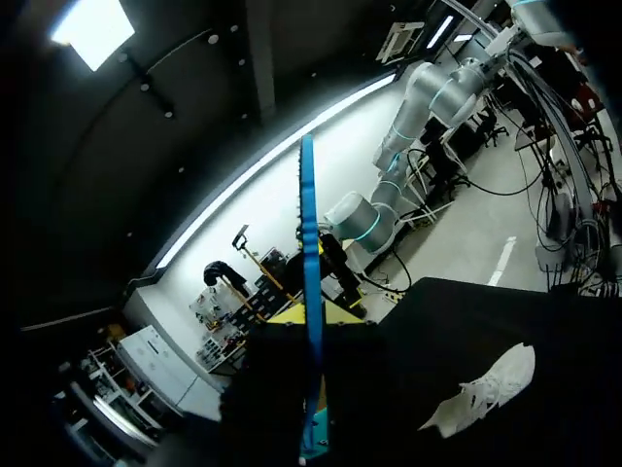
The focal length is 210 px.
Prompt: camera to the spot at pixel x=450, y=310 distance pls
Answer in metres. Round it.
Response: 0.5 meters

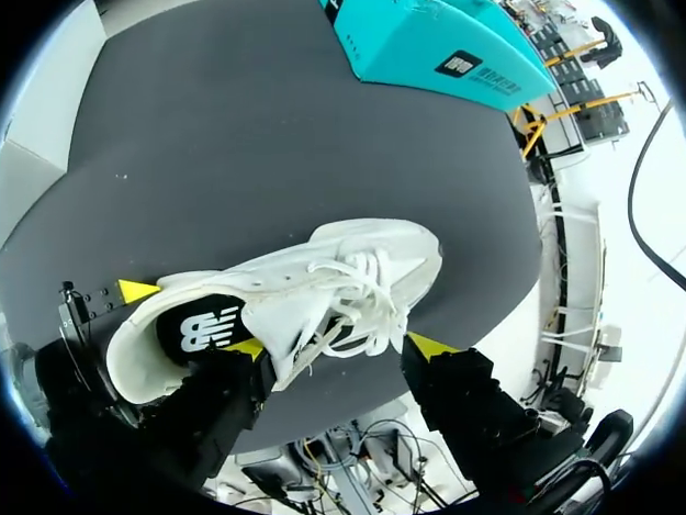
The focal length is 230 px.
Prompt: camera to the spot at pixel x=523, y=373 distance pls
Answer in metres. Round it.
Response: 1.7 meters

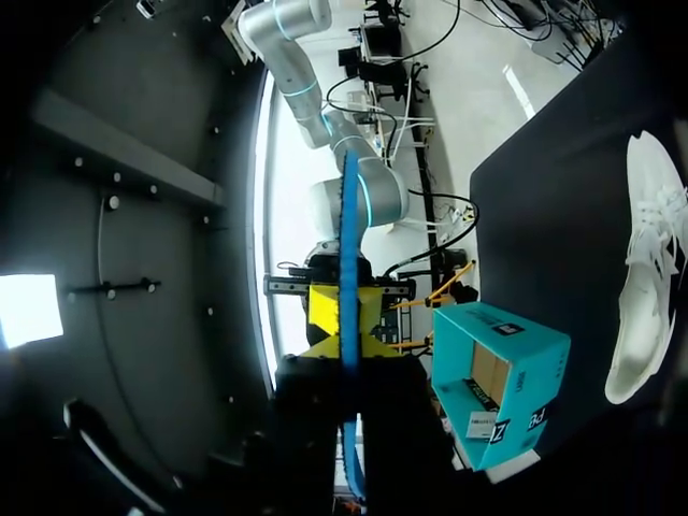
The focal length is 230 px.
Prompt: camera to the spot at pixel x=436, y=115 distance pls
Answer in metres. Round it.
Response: 2.3 meters

